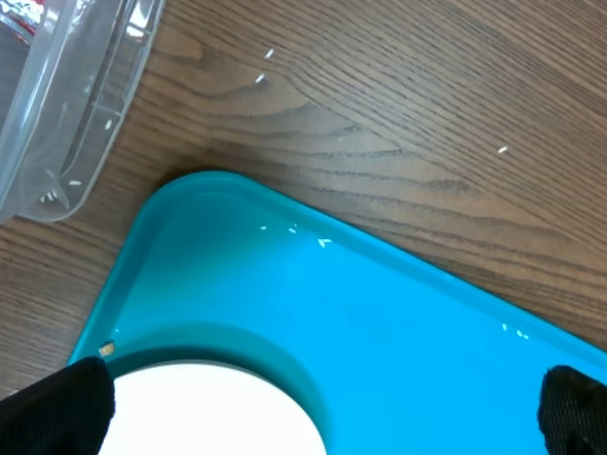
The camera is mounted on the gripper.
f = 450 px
The camera sees the surface at x=217, y=39 at a depth of 25.4 cm.
Measured in 3D, the distance from the surface at x=521, y=133 to the surface at x=376, y=14 is 12.3 cm.
In this image, the depth of the surface at x=376, y=14 is roughly 26.1 cm.
The surface at x=51, y=416 appears at a camera distance of 7.8 cm.
The vector from the surface at x=419, y=296 to the surface at x=217, y=39 has a length of 20.6 cm.
The distance from the camera to the surface at x=419, y=296 is 30.5 cm.
